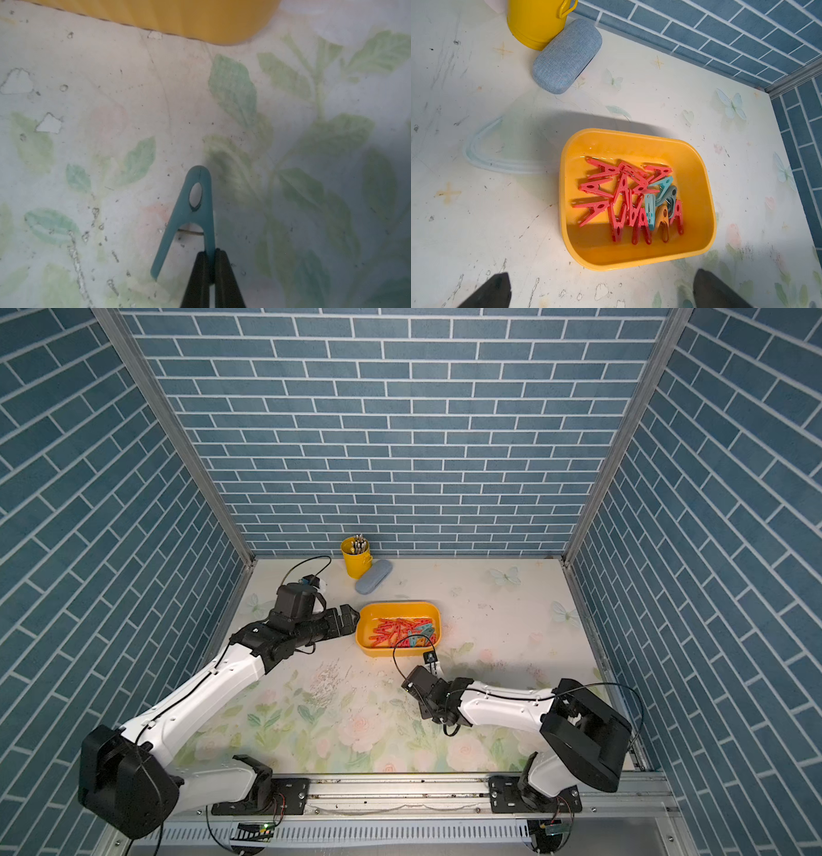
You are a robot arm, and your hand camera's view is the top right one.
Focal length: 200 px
Question: For this image, determine the depth of the pegs at (x=627, y=201). I need it in millimetres. Digits only.
Answer: 318

Question: At what distance from the camera does the box at (x=630, y=138) appear, in millimetres? Digits only.
Answer: 312

Question: please estimate depth for the spot at pixel (x=787, y=2)
I need it in millimetres. Digits only.
Answer: 458

Question: depth from camera for the spot at pixel (x=499, y=182)
I need it in millimetres. Digits only.
Answer: 249

Question: Would you say the spot at pixel (x=526, y=138) is behind the spot at pixel (x=783, y=7), depth-wise, from the camera's view?
Answer: No

Question: What's the 3D distance the spot at pixel (x=499, y=182) to the box at (x=630, y=138), in millimetres? Digits only.
Answer: 196

Question: which is deeper the spot at pixel (x=604, y=125) or the spot at pixel (x=415, y=243)
Answer: spot at pixel (x=604, y=125)

Question: If you stretched a string from the pegs at (x=627, y=201) straight to the spot at pixel (x=783, y=7), how long would it be, in millimetres? Digits only.
Answer: 525

